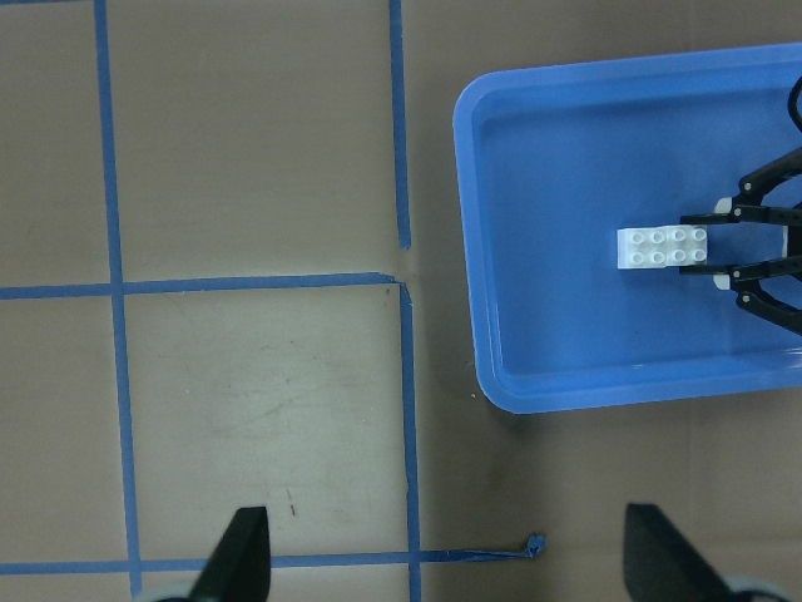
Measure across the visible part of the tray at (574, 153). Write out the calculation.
Actual size ≈ 26.3 cm
Edges: (625, 60), (657, 398)
Size in pixels = √((657 − 625)² + (398 − 60)²) = 340 px
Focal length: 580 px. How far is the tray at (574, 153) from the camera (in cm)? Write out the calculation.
Distance = focal length × actual size ÷ size in pixels = 580 × 26.3 ÷ 340 = 44.9 cm
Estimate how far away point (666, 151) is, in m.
0.477
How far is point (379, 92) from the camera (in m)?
0.478
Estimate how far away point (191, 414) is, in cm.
49.5
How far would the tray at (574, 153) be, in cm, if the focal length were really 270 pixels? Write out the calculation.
Distance = focal length × actual size ÷ size in pixels = 270 × 26.3 ÷ 340 = 20.9 cm
